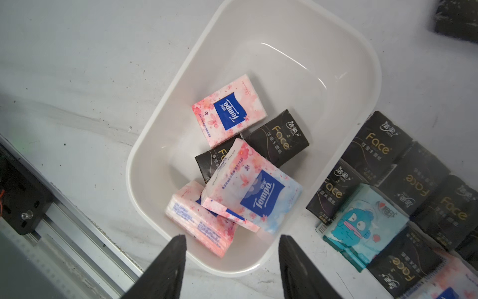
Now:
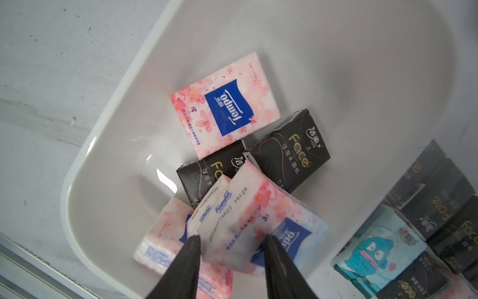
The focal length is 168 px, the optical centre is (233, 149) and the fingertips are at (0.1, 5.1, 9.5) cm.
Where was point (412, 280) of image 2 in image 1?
[403, 256]
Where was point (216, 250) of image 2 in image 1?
[216, 189]
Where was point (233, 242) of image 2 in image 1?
[226, 184]
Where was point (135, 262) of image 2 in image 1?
[166, 216]
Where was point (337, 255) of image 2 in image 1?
[326, 228]
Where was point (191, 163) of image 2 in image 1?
[205, 152]
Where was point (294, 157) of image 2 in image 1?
[277, 141]
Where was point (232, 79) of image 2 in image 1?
[231, 92]
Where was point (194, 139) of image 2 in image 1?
[206, 133]
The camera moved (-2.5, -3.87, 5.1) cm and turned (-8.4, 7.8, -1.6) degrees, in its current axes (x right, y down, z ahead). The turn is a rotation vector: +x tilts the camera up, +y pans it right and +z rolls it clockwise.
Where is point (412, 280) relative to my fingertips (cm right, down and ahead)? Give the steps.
Same point in image 1: (403, 256)
Lens distortion: small
Corrected for the turn = (403, 256) rotated by (8.4, -7.8, 1.6) degrees = (350, 218)
Shift in x = 350 - 412 = -62 px
Pixels from centre = 350 - 233 = 117 px
Depth = (focal length × move right - pixels from centre × move ahead) / shift = (168 × (-2.5) - 117 × 5.1) / (-62) = (-420 - 596.7) / (-62) = -1016.7 / (-62) = 16.4 cm
Right of the camera ≈ 17.6 cm
Down from the camera ≈ 12.0 cm
From the fingertips = (right, down, depth) - fingertips = (17.6, 12.0, 16.4) - (0.1, 5.1, 9.5) = (17.5, 6.9, 6.9) cm
If I closed now, would that point be between the fingertips? no
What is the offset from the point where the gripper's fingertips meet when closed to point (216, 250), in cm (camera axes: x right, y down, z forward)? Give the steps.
Same point in image 1: (216, 189)
Lens distortion: small
Corrected for the turn = (216, 189) rotated by (8.4, -7.8, 1.6) degrees = (192, 163)
Shift in y = 163 - 250 = -87 px
Pixels from centre = 163 - 149 = 14 px
Depth = (focal length × move down - pixels from centre × move ahead) / shift = (168 × (-3.87) - 14 × 5.1) / (-87) = (-650.16 - 71.4) / (-87) = -721.56 / (-87) = 8.3 cm
Right of the camera ≈ -0.8 cm
Down from the camera ≈ 4.7 cm
From the fingertips = (right, down, depth) - fingertips = (-0.8, 4.7, 8.3) - (0.1, 5.1, 9.5) = (-0.9, -0.4, -1.2) cm
If I closed now, would that point be between the fingertips? yes
